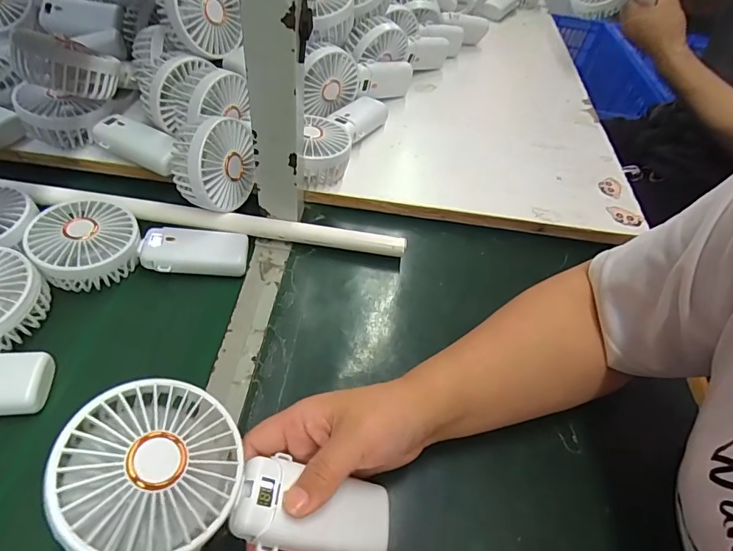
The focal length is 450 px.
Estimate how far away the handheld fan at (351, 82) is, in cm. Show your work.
Opposite edges: (304, 80), (411, 80)
Actual size ≈ 13.7 cm
Apparent size = 411 - 304 = 107 px
Distance from the camera = focal length · actual size / apparent size = 450 · 13.7 / 107 = 57.6 cm
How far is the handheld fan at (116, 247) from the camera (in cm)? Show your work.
Opposite edges: (22, 246), (248, 246)
Actual size ≈ 21.3 cm
Apparent size = 248 - 22 = 226 px
Distance from the camera = focal length · actual size / apparent size = 450 · 21.3 / 226 = 42.4 cm
